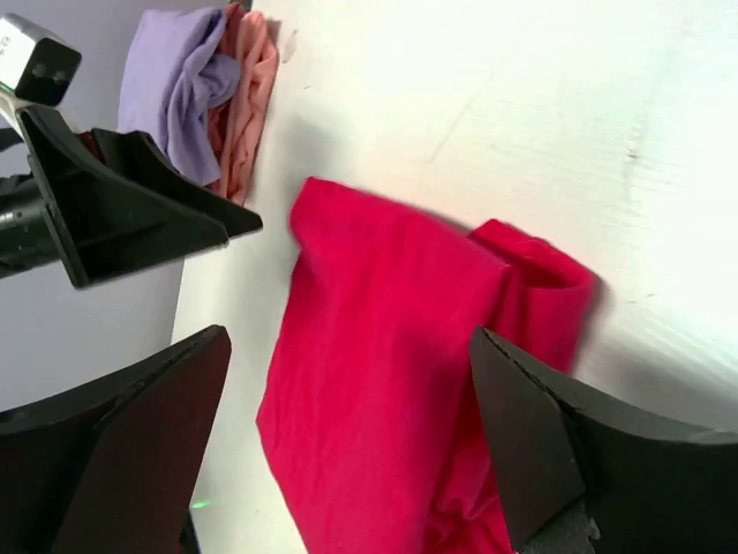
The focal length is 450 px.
Query: Can you tell me the distance from the gripper's fingers to the red fabric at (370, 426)? Round it.
Result: 4 inches
